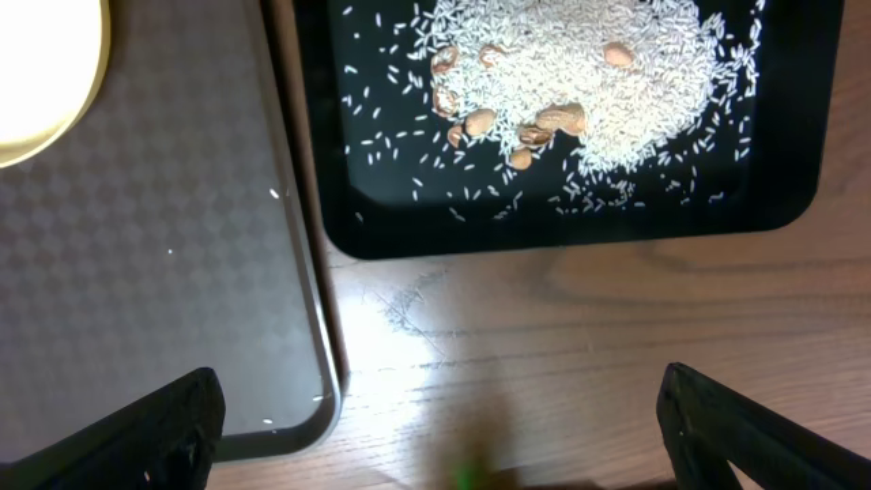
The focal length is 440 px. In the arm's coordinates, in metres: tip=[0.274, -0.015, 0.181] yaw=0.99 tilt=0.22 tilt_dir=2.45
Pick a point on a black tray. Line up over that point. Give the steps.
Black tray: pixel (766, 184)
Going straight down, the gripper lands at: (426, 242)
Error right in the picture: about 0.209 m
Error up in the picture: about 0.035 m
Picture right, in the arm's axes = (cos(yaw), sin(yaw)) = (cos(0.99), sin(0.99)) = (0.549, 0.836)
Picture up, in the arm's axes = (-sin(yaw), cos(yaw)) = (-0.836, 0.549)
Move = error right * picture right + error up * picture up = 0.209 * (0.549, 0.836) + 0.035 * (-0.836, 0.549) = (0.085, 0.194) m
Target = tip + move = (0.274, -0.015) + (0.085, 0.194) = (0.359, 0.179) m
Length of the move = sqrt(0.085^2 + 0.194^2) = 0.212 m
Lined up before moving (within 0.02 m)? 0.212 >= 0.02, so no
